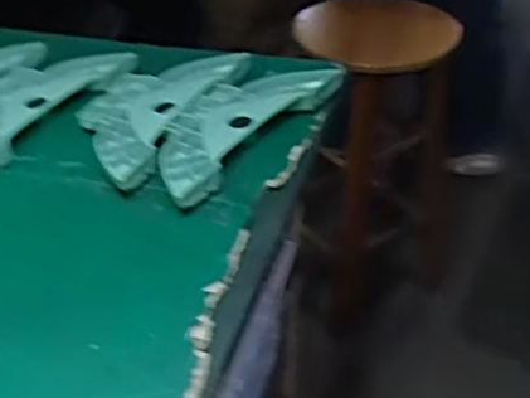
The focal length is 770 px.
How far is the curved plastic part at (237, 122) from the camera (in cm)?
76.2
